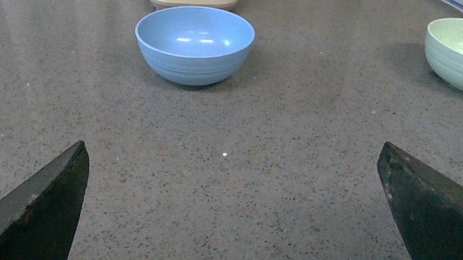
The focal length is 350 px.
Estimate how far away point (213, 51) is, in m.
0.449
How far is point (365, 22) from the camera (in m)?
0.584
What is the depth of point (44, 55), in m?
0.443
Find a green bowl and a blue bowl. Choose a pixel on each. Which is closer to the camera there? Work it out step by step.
Green bowl: pixel (455, 53), depth: about 38.0 cm
Blue bowl: pixel (195, 45), depth: about 45.7 cm
Comparison: 38.0 < 45.7
Closer: green bowl
